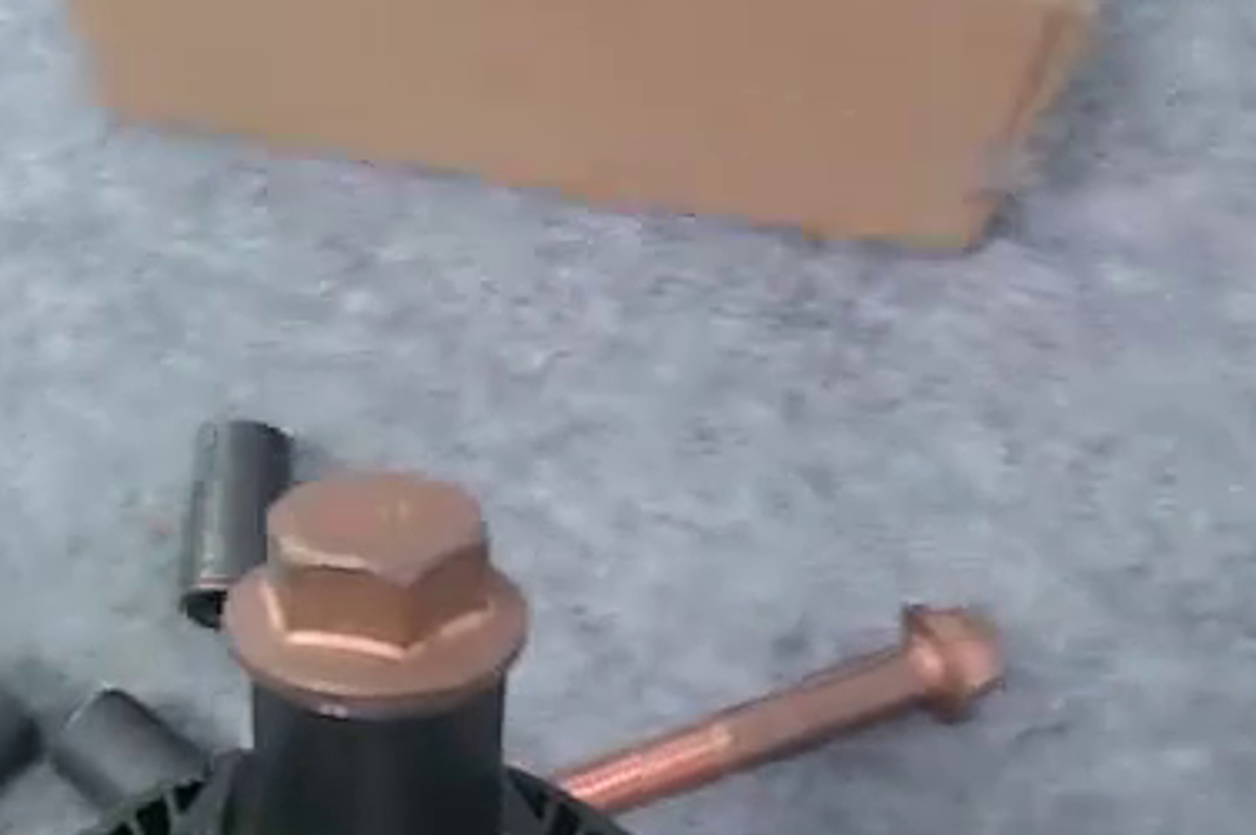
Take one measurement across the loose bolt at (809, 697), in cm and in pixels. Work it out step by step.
True size: about 7.0 cm
Edge pixels: (575, 765), (995, 644)
Size in pixels = sqrt((995 - 575)^2 + (765 - 644)^2) = 437 px
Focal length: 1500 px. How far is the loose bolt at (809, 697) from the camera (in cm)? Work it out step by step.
Depth = focal length * true size / size in pixels = 1500 * 7.0 / 437 = 24.0 cm
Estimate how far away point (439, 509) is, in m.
0.110
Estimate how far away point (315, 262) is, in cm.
30.7
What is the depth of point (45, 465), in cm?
28.5
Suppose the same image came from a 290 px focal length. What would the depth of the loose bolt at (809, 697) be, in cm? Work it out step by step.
Depth = focal length * true size / size in pixels = 290 * 7.0 / 437 = 4.6 cm
